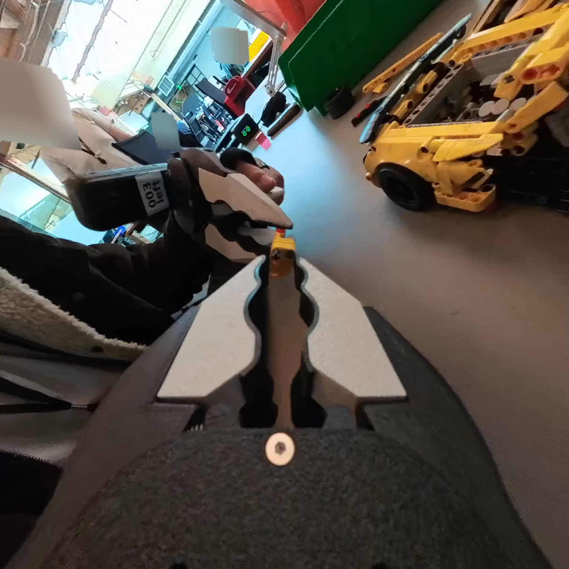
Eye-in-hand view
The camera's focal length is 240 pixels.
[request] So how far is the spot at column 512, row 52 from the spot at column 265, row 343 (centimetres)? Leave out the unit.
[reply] 27.4
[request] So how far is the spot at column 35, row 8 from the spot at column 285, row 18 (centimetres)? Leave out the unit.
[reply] 492.8
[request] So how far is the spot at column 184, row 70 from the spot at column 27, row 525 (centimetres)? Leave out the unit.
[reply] 676.8
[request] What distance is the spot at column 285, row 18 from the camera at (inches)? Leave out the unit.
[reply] 30.5
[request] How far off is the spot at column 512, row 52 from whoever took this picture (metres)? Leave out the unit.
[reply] 0.149
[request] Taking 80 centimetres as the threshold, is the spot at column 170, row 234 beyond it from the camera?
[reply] No.
